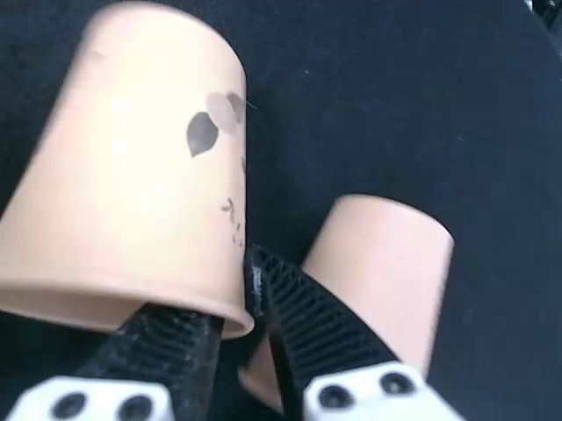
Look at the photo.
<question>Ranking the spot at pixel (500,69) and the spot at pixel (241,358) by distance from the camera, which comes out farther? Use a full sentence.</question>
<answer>In this photo, of the spot at pixel (500,69) and the spot at pixel (241,358), the more distant one is the spot at pixel (500,69).</answer>
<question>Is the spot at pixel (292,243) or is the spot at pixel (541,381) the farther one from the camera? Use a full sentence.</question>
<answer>Of the two, the spot at pixel (292,243) and the spot at pixel (541,381), the farther is the spot at pixel (541,381).</answer>
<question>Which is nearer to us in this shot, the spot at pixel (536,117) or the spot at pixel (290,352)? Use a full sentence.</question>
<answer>Between the spot at pixel (536,117) and the spot at pixel (290,352), the one closer to the camera is the spot at pixel (290,352).</answer>
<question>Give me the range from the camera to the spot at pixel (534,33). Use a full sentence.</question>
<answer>From the lens, the spot at pixel (534,33) is about 269 millimetres away.</answer>
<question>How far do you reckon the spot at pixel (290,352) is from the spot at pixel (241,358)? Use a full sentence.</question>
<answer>The spot at pixel (290,352) and the spot at pixel (241,358) sit about 98 millimetres from each other.</answer>
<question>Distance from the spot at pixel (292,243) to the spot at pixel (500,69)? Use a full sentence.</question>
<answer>The spot at pixel (500,69) and the spot at pixel (292,243) sit about 182 millimetres from each other.</answer>
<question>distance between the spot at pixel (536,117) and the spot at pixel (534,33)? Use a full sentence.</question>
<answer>The straight-line distance between the spot at pixel (536,117) and the spot at pixel (534,33) is 57 millimetres.</answer>
